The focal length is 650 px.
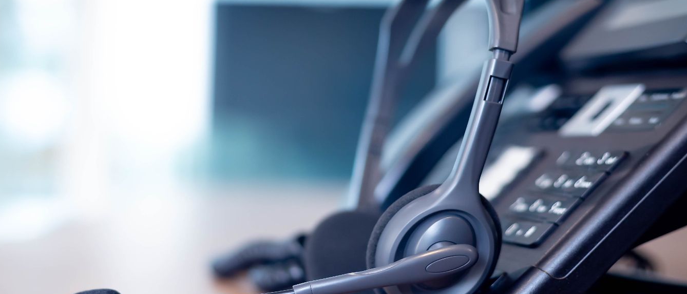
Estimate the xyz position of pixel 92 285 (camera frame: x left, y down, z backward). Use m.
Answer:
(0.21, 0.12, -0.54)

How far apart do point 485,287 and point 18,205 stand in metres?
1.83

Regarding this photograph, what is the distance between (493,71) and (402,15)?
172 millimetres

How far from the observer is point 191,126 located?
507cm

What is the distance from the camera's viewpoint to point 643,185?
1.19 feet

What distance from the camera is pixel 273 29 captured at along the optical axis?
6480mm

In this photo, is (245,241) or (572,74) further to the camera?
(245,241)

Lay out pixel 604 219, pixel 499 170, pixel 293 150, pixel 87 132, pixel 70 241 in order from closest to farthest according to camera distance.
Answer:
pixel 604 219 < pixel 499 170 < pixel 70 241 < pixel 87 132 < pixel 293 150

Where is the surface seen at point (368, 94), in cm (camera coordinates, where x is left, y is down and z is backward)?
(-24, -51, -635)

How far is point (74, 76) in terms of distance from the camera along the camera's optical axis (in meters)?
1.79

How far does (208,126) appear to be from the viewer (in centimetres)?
639

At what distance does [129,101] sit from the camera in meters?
3.64

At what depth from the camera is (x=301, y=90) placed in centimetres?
628

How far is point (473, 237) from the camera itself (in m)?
0.35

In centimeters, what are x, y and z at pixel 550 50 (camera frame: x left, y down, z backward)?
(-20, -9, -62)

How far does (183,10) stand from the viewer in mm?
4777

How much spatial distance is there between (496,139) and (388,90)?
0.36 feet

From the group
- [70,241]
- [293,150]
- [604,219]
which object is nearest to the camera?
[604,219]

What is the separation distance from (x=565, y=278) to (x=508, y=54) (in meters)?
0.12

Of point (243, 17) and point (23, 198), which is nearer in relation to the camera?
point (23, 198)

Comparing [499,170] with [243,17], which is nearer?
[499,170]

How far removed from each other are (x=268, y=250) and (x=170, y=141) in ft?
13.7

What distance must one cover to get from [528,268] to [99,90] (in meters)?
1.70
